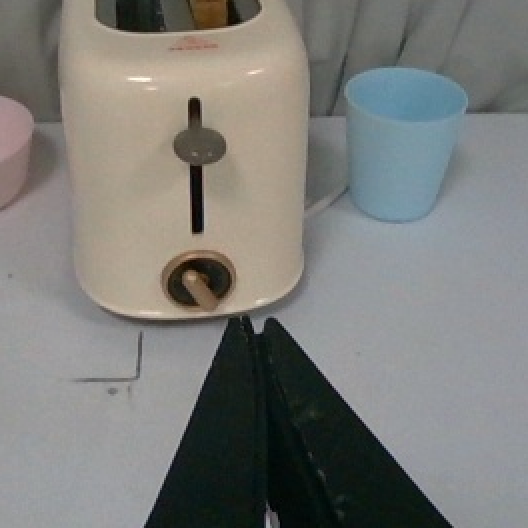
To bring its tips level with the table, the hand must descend 251 millimetres.
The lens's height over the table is 323 millimetres.
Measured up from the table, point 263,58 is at 162 millimetres.
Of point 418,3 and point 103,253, point 103,253 is lower.
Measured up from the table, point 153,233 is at 76 millimetres.
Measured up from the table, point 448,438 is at 0 millimetres.
